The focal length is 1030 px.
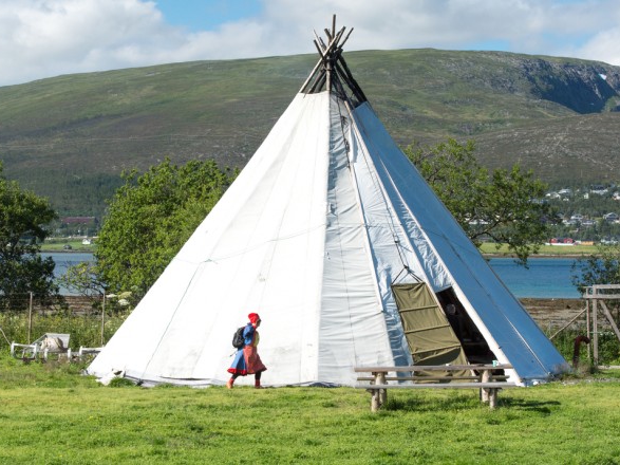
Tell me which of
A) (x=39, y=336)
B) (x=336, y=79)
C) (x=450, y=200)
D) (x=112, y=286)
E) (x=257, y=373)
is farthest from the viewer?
(x=112, y=286)

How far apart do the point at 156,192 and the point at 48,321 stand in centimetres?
2463

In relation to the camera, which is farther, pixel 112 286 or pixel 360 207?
pixel 112 286

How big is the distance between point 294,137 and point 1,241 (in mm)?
31806

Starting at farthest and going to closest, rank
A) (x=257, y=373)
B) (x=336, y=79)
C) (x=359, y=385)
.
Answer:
(x=336, y=79) > (x=257, y=373) > (x=359, y=385)

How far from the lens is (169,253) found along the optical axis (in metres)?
42.6

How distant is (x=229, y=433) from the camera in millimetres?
14727

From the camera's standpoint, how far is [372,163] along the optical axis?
22531mm

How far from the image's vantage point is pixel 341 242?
21.2m

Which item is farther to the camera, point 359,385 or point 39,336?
point 39,336

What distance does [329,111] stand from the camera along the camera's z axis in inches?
912

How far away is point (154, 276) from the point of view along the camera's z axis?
1827 inches

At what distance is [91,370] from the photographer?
22.9 m

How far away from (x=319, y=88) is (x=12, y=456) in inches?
529

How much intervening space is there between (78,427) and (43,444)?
3.74 feet

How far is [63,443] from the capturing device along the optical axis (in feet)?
45.9

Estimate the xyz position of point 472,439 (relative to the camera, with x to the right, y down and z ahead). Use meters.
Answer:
(2.26, 2.86, 14.24)

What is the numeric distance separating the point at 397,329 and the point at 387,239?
2103 mm

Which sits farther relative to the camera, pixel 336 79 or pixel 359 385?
pixel 336 79

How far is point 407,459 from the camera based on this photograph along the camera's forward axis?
1303 centimetres

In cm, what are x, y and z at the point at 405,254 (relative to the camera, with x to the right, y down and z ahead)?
(196, 45, 2114)

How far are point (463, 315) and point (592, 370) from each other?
311 centimetres

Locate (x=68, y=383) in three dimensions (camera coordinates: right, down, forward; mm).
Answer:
(-5011, 3118, 21281)
